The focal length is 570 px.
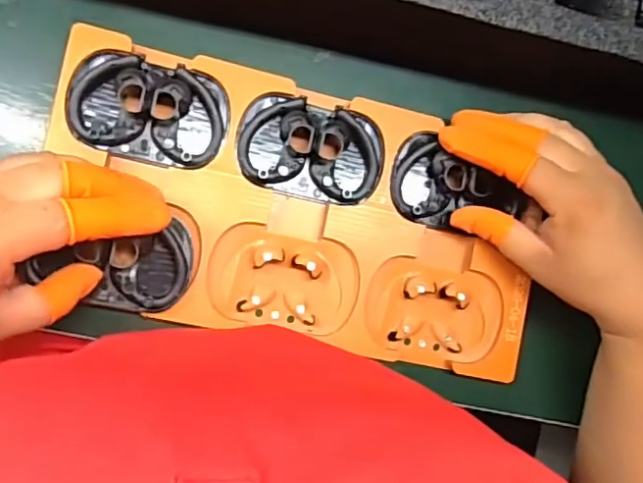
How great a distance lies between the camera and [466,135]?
1.132ft

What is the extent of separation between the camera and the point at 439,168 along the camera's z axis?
356mm

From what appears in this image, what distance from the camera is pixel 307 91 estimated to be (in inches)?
13.80

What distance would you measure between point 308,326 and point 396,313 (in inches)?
2.26

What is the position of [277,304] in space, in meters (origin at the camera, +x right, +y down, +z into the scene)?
(-0.027, 0.039, 0.353)

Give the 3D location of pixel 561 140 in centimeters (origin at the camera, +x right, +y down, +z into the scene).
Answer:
(13.8, -5.8, 32.8)

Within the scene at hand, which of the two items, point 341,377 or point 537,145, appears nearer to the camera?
point 341,377

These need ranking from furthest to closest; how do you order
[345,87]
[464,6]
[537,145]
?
[345,87], [537,145], [464,6]

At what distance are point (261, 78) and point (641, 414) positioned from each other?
291mm

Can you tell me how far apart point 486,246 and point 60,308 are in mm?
252

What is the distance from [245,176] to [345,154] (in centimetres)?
6.8

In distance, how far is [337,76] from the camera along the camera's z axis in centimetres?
37.3

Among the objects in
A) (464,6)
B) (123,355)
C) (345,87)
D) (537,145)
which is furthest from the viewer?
(345,87)

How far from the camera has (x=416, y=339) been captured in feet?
1.21

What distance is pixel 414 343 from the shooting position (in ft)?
1.21

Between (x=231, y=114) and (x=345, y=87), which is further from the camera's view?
(x=345, y=87)

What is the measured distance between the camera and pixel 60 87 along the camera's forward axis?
0.32 meters

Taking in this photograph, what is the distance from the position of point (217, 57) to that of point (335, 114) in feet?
0.26

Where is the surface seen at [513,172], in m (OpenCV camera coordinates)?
(0.107, -0.039, 0.320)

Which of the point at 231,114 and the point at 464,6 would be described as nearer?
the point at 464,6

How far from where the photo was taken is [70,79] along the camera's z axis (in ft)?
1.06

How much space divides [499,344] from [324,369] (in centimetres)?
14.0

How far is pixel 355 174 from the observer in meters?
0.36
